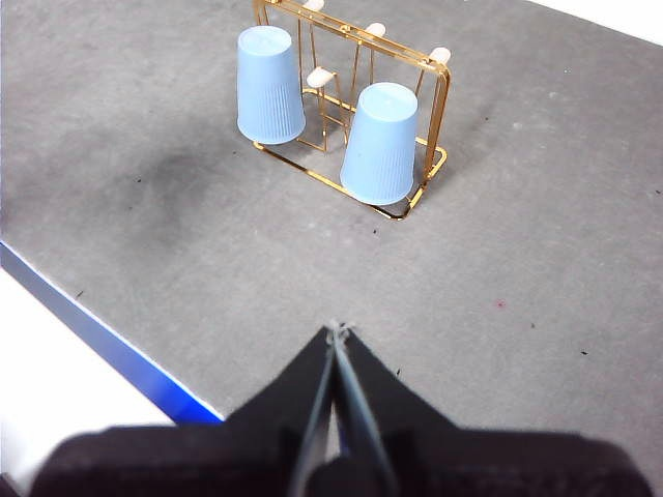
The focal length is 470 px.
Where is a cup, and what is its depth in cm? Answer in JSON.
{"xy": [270, 109], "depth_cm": 49.4}
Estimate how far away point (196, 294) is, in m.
0.501
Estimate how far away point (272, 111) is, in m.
0.497
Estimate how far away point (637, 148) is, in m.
0.600
